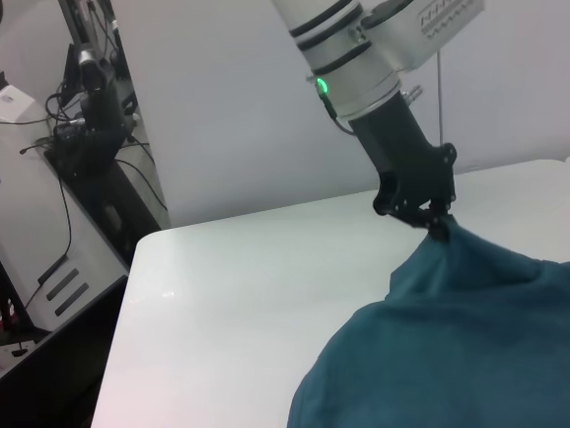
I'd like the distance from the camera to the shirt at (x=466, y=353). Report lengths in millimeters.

496 mm

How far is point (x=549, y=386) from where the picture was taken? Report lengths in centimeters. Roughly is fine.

45 cm

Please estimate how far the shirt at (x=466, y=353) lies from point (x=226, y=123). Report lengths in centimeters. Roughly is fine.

43 cm

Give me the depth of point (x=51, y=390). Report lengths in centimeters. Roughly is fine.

70 cm

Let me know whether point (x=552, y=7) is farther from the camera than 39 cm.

Yes

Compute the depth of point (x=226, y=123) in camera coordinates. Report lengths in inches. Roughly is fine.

31 in

